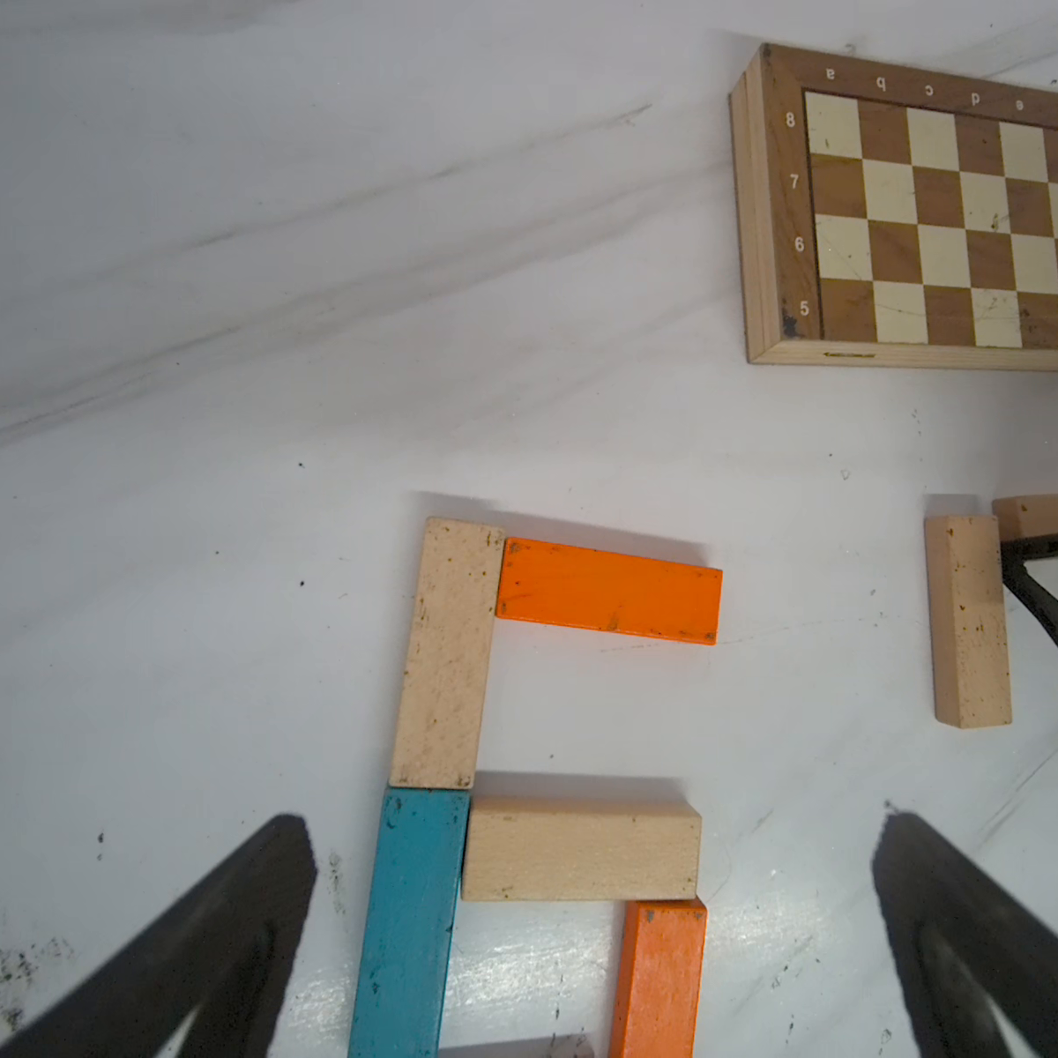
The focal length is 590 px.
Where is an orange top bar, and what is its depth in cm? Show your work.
Position in the image: (566, 585)
Edges: (501, 577), (718, 606)
Size in pixels = √((718 − 501)² + (606 − 577)²) = 219 px
Actual size ≈ 8.8 cm
Distance = focal length × actual size ÷ size in pixels = 590 × 8.8 ÷ 219 = 23.7 cm
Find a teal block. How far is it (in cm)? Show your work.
Position in the image: (425, 817)
Edges: (367, 919), (452, 930)
Size in pixels = √((452 − 367)² + (930 − 919)²) = 86 px
Actual size ≈ 2.9 cm
Distance = focal length × actual size ÷ size in pixels = 590 × 2.9 ÷ 86 = 19.9 cm
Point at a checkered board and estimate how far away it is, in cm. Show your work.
Position in the image: (966, 222)
Edges: (966, 366), (973, 79)
Size in pixels = √((973 − 966)² + (366 − 79)²) = 287 px
Actual size ≈ 12.6 cm
Distance = focal length × actual size ÷ size in pixels = 590 × 12.6 ÷ 287 = 25.9 cm
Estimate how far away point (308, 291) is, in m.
0.226
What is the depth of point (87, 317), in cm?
20.8
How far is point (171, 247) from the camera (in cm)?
21.6
